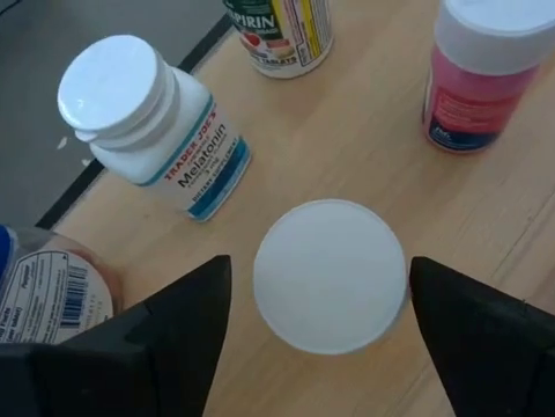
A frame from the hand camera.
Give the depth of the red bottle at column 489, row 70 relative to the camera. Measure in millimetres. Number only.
117

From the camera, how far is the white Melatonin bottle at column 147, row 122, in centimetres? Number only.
13.1

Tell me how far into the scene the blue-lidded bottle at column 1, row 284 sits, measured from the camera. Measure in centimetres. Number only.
13.1

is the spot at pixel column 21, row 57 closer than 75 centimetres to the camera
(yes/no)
No

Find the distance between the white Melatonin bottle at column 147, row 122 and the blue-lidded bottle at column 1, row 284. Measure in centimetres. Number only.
7.5

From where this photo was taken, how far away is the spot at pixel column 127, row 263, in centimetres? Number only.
20.0

